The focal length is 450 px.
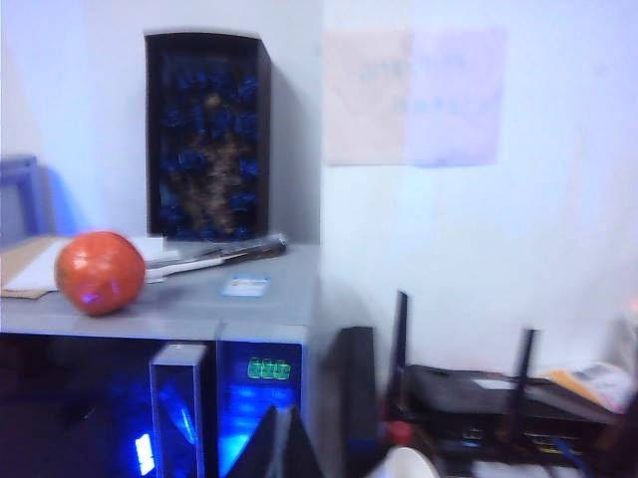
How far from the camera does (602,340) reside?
2.733 feet

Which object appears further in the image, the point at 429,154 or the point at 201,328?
the point at 429,154

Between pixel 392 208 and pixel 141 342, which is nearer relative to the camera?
pixel 141 342

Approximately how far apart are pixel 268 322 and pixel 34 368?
0.208 metres

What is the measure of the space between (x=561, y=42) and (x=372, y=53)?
0.974ft

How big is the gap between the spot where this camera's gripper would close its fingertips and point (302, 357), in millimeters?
304

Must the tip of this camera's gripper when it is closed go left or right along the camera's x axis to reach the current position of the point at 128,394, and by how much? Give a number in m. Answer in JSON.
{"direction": "left", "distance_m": 0.164}

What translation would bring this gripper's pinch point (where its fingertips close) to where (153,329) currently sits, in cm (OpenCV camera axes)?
(-14.3, 4.4, 30.6)

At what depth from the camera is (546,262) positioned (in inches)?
31.68

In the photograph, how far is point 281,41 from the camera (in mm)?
914

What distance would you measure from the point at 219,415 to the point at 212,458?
0.036 m

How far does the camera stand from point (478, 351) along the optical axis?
2.786 ft

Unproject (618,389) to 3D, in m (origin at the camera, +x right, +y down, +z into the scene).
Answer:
(0.489, 0.254, 0.756)

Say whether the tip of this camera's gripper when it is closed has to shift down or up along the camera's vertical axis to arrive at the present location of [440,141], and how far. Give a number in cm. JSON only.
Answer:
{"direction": "up", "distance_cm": 19.7}

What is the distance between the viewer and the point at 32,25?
92.1 centimetres

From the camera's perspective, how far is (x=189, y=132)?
87.4cm

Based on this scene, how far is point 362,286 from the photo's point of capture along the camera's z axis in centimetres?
82.7

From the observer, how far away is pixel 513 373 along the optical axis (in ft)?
2.792

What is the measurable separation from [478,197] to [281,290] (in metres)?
0.437

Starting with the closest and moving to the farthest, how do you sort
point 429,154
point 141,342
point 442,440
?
point 141,342 < point 442,440 < point 429,154

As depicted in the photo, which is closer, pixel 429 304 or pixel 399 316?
pixel 399 316

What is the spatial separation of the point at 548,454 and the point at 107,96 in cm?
100.3

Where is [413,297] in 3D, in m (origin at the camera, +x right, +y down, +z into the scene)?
(0.162, 0.110, 0.828)

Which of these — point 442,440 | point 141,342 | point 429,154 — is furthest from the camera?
point 429,154

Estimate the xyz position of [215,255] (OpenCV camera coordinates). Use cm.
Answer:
(-13.9, 2.3, 57.9)

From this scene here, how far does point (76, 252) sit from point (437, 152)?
1.860 ft

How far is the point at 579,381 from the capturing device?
78.6 cm
